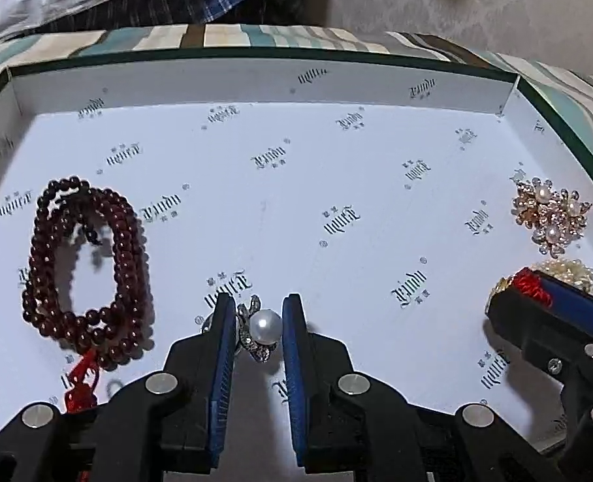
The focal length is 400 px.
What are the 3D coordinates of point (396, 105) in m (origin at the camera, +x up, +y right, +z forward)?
(0.083, 0.064, 0.237)

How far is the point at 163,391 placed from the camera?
2.97 inches

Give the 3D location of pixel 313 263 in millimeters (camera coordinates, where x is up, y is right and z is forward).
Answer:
(-9, 7, 159)

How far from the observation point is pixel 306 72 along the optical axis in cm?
21.1

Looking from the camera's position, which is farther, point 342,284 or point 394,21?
point 394,21

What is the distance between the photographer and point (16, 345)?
4.56 inches

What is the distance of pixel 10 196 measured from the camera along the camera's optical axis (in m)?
0.155

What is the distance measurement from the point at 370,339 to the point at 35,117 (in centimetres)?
21.2

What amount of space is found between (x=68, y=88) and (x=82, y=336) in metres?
0.146

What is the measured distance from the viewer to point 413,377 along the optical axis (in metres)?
0.135

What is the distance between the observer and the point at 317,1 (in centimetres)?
85.8

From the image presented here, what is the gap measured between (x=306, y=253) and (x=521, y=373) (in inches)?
4.08

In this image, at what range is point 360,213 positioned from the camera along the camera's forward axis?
179mm

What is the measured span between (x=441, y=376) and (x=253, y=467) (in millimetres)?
74

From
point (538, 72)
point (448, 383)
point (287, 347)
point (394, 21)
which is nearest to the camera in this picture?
point (287, 347)

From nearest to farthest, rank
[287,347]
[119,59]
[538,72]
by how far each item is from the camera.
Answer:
1. [287,347]
2. [119,59]
3. [538,72]

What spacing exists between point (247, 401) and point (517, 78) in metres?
0.260

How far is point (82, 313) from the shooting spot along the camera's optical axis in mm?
130

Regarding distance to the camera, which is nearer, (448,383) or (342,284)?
(448,383)

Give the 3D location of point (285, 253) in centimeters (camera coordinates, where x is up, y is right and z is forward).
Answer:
(-0.5, -0.4, 16.0)

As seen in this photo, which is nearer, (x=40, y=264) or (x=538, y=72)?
(x=40, y=264)

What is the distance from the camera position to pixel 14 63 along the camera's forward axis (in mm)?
232

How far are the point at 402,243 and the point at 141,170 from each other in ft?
0.405
